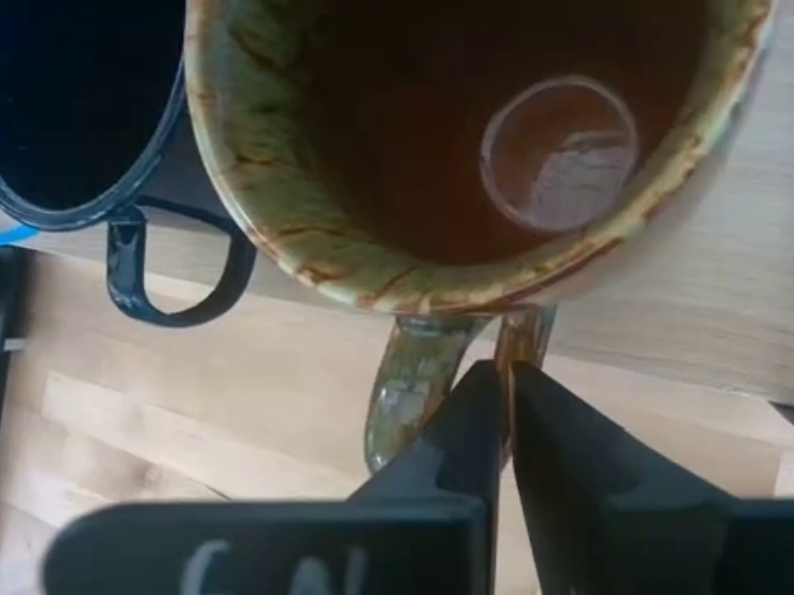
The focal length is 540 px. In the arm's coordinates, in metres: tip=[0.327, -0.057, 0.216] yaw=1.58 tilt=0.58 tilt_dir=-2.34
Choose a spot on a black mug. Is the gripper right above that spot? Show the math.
Black mug: pixel (71, 65)
Where the gripper would land: (596, 359)
Error right in the image ≈ -0.167 m
Error up in the image ≈ 0.103 m
Image right, in the arm's axes = (cos(yaw), sin(yaw)) = (cos(1.58), sin(1.58)) = (-0.009, 1.000)
Image up, in the arm's axes = (-sin(yaw), cos(yaw)) = (-1.000, -0.009)
Move = error right × image right + error up × image up = -0.167 × (-0.009, 1.000) + 0.103 × (-1.000, -0.009) = (-0.101, -0.168) m
New position = tip + move = (0.327, -0.057) + (-0.101, -0.168) = (0.226, -0.225) m
Length of the move = √((-0.101)² + (-0.168)²) = 0.196 m
Lined up (within 0.02 m)? 0.196 ≥ 0.02, so no
